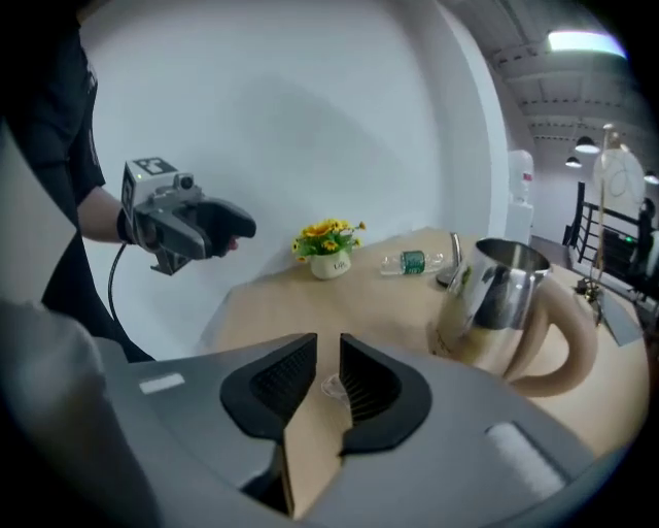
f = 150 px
As for the spot at pixel 432,288 and the spot at pixel 340,141, the farther away is the spot at pixel 340,141.
The z-distance from the camera to the spot at pixel 376,213 is 66 cm.
The scene depth at the spot at pixel 337,307 is 35 cm.
